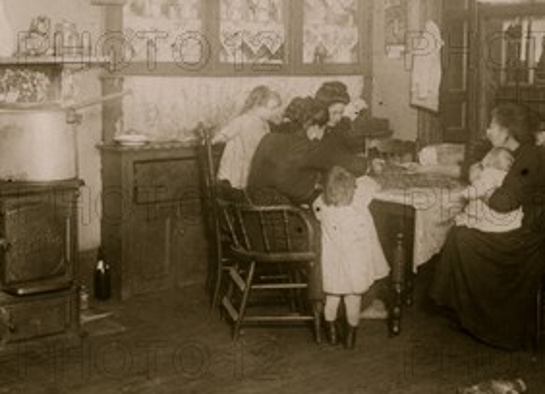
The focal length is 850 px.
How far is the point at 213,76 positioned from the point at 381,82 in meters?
1.68

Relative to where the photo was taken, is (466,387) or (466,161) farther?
(466,161)

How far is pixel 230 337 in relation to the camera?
15.8ft

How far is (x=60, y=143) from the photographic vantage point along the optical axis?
15.0 ft

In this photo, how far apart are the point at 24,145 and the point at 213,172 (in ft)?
4.47

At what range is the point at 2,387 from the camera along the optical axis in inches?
158

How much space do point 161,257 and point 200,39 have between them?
1692 mm

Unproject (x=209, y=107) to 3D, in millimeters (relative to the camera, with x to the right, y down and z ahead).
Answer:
(-471, -674, 6341)

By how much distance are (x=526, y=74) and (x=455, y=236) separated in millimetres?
2189

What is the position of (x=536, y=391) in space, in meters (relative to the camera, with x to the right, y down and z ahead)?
(1.22, 0.90, 4.15)

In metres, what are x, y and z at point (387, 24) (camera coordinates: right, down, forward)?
(0.96, -1.46, 7.19)

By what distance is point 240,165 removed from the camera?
5410 millimetres

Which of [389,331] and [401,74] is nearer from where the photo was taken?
[389,331]

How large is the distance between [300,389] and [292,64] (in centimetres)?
334

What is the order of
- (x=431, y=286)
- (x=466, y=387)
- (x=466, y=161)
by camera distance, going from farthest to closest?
(x=466, y=161) → (x=431, y=286) → (x=466, y=387)

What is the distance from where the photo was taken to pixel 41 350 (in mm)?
4508

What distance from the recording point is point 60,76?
5175 millimetres

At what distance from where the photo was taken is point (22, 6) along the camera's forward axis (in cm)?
523

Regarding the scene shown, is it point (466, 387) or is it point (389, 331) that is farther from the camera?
point (389, 331)

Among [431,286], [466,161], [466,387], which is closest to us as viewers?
[466,387]

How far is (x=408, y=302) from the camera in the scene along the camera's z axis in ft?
18.1

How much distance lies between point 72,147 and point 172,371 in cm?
135

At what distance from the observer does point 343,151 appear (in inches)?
191
